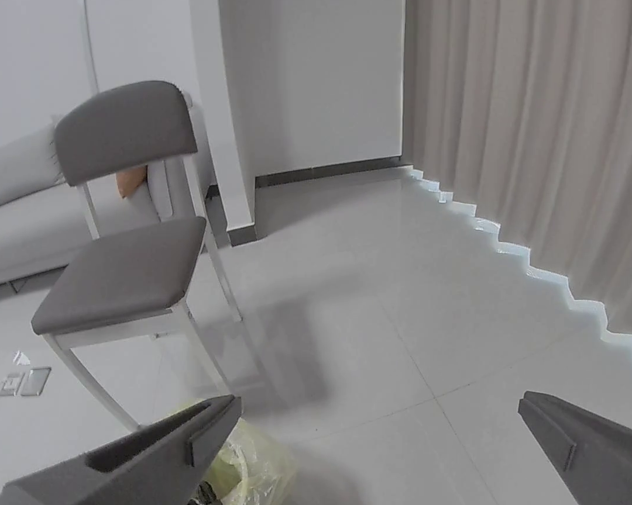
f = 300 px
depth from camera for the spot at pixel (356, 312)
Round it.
About 1.1 m.
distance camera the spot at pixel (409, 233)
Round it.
About 1.4 m.
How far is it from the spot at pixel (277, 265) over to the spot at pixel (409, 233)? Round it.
About 0.7 m.
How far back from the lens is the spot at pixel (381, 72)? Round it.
About 1.9 m.
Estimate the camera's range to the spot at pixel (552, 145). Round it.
About 0.9 m.
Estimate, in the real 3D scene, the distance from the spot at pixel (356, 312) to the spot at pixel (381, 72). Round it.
About 1.7 m.
